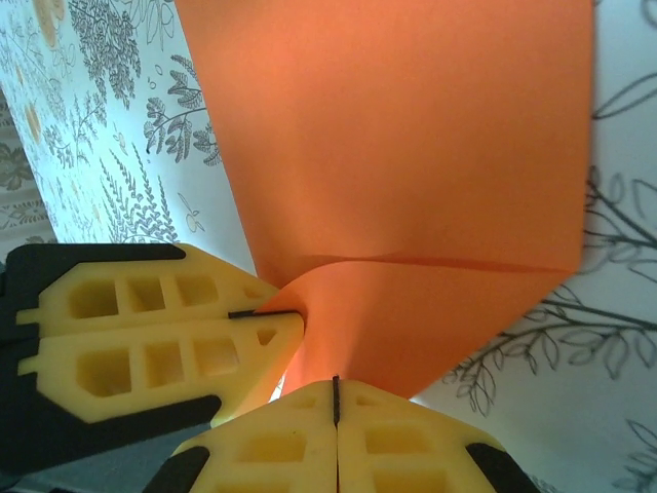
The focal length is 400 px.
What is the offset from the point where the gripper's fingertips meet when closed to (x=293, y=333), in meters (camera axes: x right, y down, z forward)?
(-0.012, -0.012, 0.016)

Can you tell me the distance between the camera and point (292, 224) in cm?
10.8

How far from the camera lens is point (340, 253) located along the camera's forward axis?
97 mm

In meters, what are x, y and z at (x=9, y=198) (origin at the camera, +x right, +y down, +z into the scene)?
(-0.477, -0.070, 0.588)

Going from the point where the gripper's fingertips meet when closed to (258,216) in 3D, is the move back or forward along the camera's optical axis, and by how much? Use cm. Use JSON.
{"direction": "forward", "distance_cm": 2.7}

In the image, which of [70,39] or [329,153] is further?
[70,39]

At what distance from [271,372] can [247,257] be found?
0.154 feet

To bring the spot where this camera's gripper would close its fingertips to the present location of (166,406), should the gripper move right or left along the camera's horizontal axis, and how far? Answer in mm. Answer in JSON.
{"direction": "left", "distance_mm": 36}

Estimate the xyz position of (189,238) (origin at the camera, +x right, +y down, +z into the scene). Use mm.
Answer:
(-61, -3, 171)

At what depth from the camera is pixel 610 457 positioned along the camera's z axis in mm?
64

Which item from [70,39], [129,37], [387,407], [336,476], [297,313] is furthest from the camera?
[70,39]

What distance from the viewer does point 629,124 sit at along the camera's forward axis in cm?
4.9

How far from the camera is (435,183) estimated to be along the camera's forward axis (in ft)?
0.23

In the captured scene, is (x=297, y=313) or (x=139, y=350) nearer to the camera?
(x=139, y=350)

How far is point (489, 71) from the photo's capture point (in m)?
0.06

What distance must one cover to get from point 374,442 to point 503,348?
29 mm

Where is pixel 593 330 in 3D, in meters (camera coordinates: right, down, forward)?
(0.039, 0.013, 0.059)

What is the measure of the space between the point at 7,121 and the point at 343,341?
0.70 meters

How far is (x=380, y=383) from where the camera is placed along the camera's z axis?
0.315 feet

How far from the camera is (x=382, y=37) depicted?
70 millimetres

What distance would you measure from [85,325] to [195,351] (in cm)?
2.4

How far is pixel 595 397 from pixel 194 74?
131mm

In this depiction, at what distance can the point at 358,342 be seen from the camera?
97mm

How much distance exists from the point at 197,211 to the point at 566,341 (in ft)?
0.43

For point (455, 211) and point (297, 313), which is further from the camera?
point (297, 313)

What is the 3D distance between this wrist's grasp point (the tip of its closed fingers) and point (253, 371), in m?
0.02

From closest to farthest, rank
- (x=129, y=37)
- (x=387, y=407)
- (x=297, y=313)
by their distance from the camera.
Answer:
(x=387, y=407) < (x=297, y=313) < (x=129, y=37)
